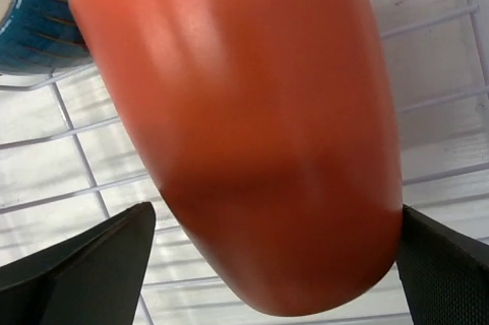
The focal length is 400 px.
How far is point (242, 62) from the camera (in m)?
0.086
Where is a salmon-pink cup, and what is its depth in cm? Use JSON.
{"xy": [229, 27], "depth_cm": 8.3}
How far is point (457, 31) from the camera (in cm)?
16.2
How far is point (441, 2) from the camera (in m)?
0.160
